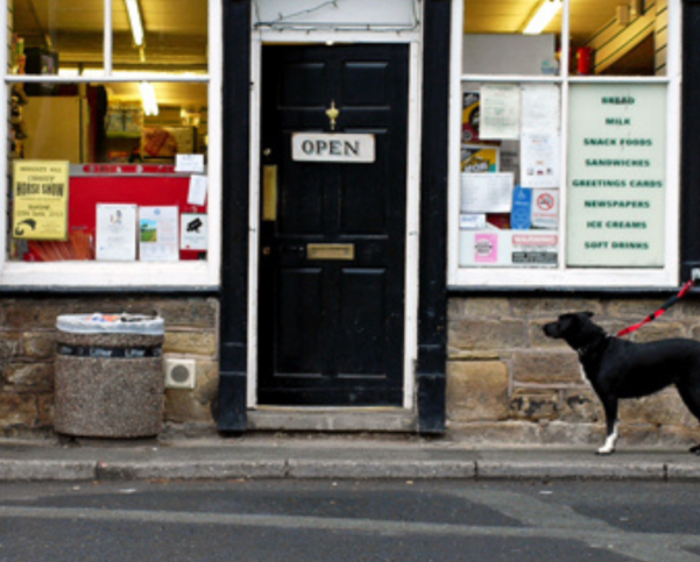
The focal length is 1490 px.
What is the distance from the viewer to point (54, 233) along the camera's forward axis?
1070 cm

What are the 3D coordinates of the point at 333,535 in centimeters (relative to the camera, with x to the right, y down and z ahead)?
(-8, 127, 754)

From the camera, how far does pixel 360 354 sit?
35.7 feet

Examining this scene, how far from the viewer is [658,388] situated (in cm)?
988

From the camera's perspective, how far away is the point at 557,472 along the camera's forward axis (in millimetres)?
9502

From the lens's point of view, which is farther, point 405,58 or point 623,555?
point 405,58

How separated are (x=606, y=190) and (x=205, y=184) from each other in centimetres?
287

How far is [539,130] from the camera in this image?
10.6 m

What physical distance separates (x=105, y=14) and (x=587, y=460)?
4.59 meters

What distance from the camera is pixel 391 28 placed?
1068 cm

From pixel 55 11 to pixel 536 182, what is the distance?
3.66 m

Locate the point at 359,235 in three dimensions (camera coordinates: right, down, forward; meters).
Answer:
(0.07, -0.33, 10.81)

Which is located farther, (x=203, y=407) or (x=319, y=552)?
(x=203, y=407)

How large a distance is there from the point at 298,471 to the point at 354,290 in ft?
5.94

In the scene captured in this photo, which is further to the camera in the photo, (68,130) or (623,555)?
(68,130)

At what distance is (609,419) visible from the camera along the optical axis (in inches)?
391

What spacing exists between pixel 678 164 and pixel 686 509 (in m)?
3.03

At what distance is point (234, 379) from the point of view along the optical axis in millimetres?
10438

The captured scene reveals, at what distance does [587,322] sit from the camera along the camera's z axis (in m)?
9.76

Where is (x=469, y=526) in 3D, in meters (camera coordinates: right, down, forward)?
(0.63, 1.28, 7.84)

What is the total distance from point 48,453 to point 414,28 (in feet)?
12.8
